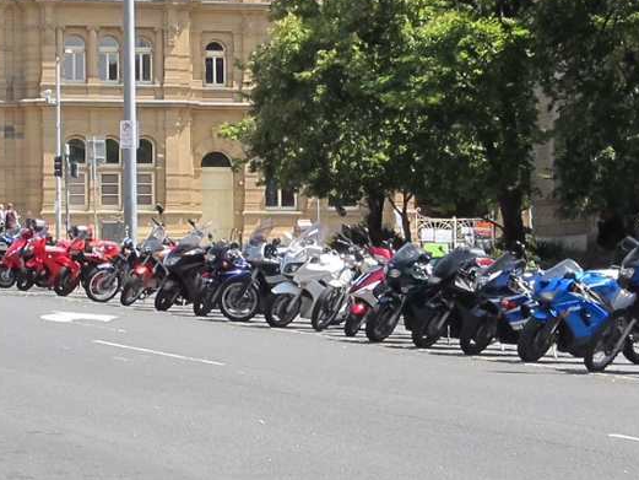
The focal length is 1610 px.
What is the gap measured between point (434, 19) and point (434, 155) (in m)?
3.24

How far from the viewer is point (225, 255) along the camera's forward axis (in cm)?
2453

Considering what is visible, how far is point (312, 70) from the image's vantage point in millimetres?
42953

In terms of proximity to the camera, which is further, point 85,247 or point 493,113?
point 493,113

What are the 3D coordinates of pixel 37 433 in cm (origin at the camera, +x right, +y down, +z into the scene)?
(-206, 142, 1168)

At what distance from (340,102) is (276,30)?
5964 millimetres

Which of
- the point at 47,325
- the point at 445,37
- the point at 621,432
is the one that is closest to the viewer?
the point at 621,432

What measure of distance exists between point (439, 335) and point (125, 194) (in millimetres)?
15079

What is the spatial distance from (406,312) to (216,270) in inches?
214

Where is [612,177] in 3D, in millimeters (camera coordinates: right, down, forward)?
(5764, -1234, 31901)

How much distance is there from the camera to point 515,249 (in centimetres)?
3502

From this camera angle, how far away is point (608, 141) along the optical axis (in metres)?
31.2

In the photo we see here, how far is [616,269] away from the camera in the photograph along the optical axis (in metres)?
17.7

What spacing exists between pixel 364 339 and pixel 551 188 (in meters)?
23.9

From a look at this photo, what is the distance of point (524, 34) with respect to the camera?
114ft

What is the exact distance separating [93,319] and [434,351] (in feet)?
19.4

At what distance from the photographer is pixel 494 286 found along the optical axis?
1848 centimetres

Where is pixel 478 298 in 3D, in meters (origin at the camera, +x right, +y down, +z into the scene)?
(1.84, 0.68, 18.70)

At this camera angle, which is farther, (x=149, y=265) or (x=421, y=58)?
(x=421, y=58)

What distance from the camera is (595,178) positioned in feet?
106

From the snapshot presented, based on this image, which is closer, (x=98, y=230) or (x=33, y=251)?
(x=33, y=251)

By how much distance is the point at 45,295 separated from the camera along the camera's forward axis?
29904 mm

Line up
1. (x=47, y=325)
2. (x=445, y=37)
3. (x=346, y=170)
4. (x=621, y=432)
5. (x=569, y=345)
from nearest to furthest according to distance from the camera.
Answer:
(x=621, y=432)
(x=569, y=345)
(x=47, y=325)
(x=445, y=37)
(x=346, y=170)
